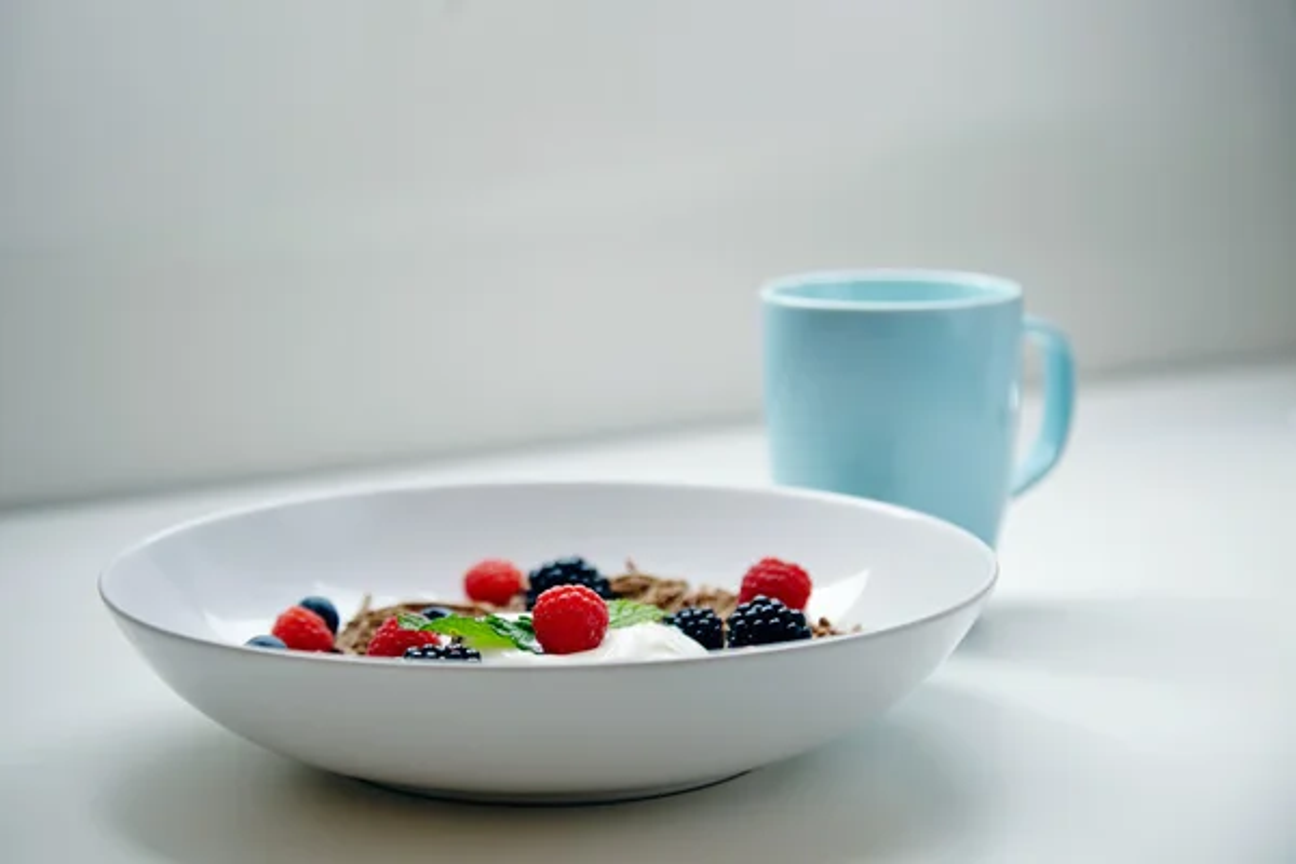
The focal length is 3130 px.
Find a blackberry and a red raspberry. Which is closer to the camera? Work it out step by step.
Blackberry: at (567, 577), depth ≈ 90.6 cm
Red raspberry: at (569, 618), depth ≈ 80.7 cm
Depths: 80.7 < 90.6
Closer to the camera: red raspberry
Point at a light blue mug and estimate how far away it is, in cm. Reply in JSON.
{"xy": [910, 389], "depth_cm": 93.3}
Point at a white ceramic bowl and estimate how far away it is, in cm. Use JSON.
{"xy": [547, 703], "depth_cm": 72.2}
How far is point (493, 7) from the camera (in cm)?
123.2
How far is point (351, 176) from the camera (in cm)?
121.1
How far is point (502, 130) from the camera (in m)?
1.243
